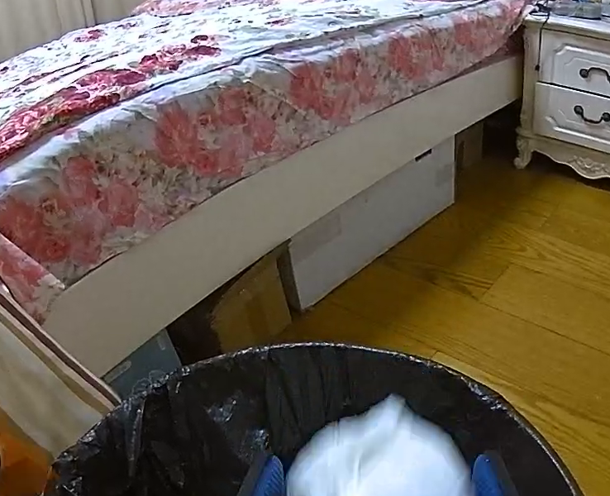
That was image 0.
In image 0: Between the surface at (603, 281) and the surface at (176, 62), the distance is 1.082 m.
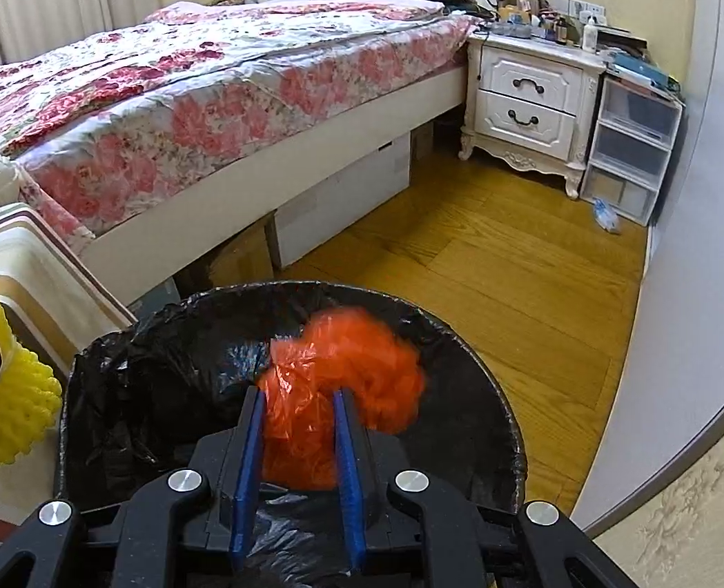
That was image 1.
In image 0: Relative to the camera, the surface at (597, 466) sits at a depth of 0.714 m.
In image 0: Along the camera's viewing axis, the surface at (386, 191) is 1.253 m out.
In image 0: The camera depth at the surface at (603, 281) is 1.120 m.
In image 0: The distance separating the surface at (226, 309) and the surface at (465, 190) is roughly 0.941 m.
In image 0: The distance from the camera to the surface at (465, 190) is 1.571 m.
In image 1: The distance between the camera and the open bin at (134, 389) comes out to 0.254 m.
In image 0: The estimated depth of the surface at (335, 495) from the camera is 0.096 m.
